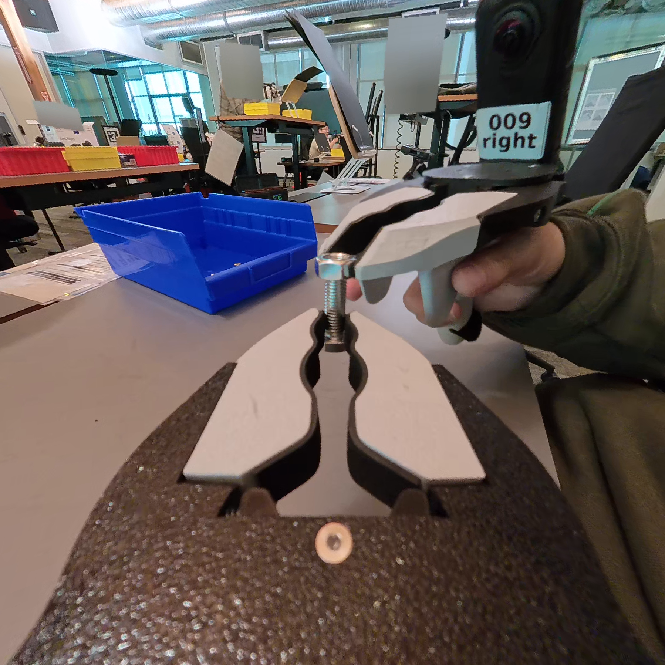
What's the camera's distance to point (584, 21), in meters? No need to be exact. 4.45 meters.
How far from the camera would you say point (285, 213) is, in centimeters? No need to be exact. 49 centimeters.
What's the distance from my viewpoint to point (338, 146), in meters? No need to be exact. 5.01 meters.
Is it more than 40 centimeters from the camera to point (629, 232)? No.
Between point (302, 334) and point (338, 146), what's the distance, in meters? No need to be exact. 5.80 meters.
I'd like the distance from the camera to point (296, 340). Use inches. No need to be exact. 4 inches.
